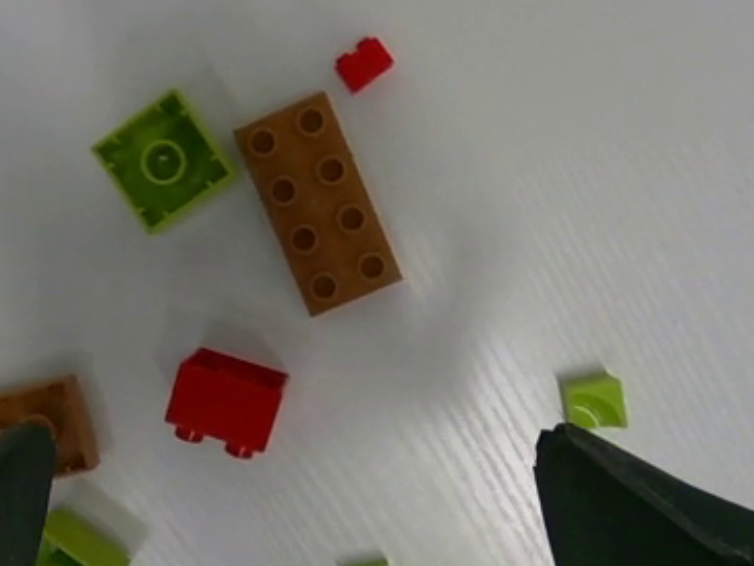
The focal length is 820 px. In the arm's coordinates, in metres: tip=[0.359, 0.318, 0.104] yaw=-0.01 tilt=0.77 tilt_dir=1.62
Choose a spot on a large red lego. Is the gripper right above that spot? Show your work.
Large red lego: at (224, 394)
Where the gripper would land: (316, 355)
Error right in the image ≈ -0.026 m
Error up in the image ≈ -0.008 m
Image right, in the arm's axes = (cos(yaw), sin(yaw)) = (cos(-0.01), sin(-0.01)) = (1.000, -0.010)
Image up, in the arm's axes = (-sin(yaw), cos(yaw)) = (0.010, 1.000)
Move = error right × image right + error up × image up = -0.026 × (1.000, -0.010) + (-0.008) × (0.010, 1.000) = (-0.026, -0.008) m
Goal = tip + move = (0.359, 0.318) + (-0.026, -0.008) = (0.333, 0.310) m
Length of the move = √((-0.026)² + (-0.008)²) = 0.027 m
Lined up (within 0.02 m)? 0.027 ≥ 0.02, so no
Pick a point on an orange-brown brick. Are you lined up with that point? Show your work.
Orange-brown brick: at (295, 150)
Where the gripper would land: (316, 355)
Error right in the image ≈ -0.007 m
Error up in the image ≈ 0.065 m
Image right, in the arm's axes = (cos(yaw), sin(yaw)) = (cos(-0.01), sin(-0.01)) = (1.000, -0.010)
Image up, in the arm's axes = (-sin(yaw), cos(yaw)) = (0.010, 1.000)
Move = error right × image right + error up × image up = -0.007 × (1.000, -0.010) + 0.065 × (0.010, 1.000) = (-0.006, 0.065) m
Goal = tip + move = (0.359, 0.318) + (-0.006, 0.065) = (0.353, 0.383) m
Length of the move = √((-0.006)² + 0.065²) = 0.065 m
Lined up (within 0.02 m)? 0.065 ≥ 0.02, so no
